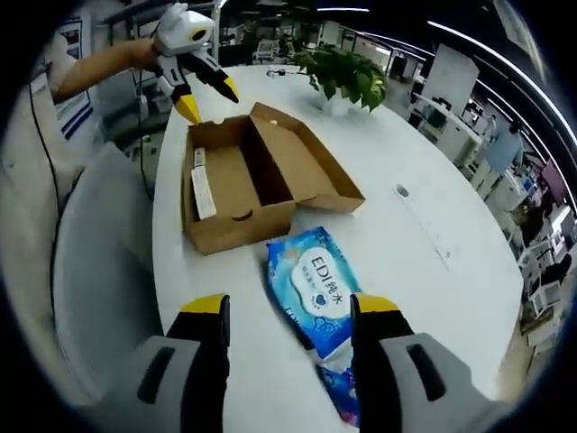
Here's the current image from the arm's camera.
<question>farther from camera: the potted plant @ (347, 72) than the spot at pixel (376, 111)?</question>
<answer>No</answer>
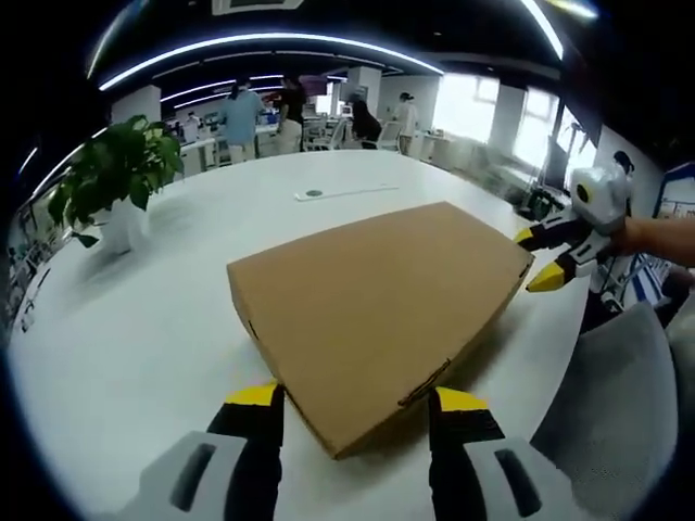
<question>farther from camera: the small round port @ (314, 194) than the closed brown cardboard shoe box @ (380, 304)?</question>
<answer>Yes</answer>
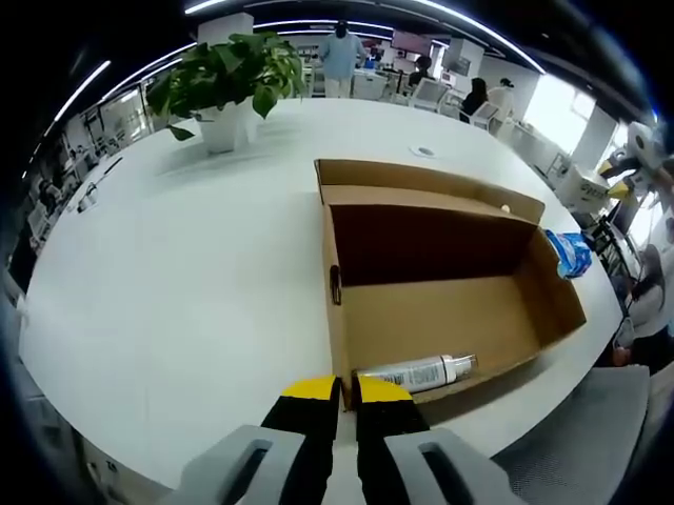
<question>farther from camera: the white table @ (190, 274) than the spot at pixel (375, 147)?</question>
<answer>No</answer>
